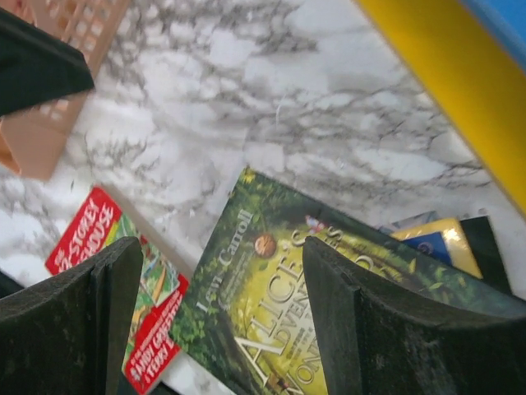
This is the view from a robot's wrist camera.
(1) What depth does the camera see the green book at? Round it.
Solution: 26 cm
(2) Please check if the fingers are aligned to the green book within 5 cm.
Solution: no
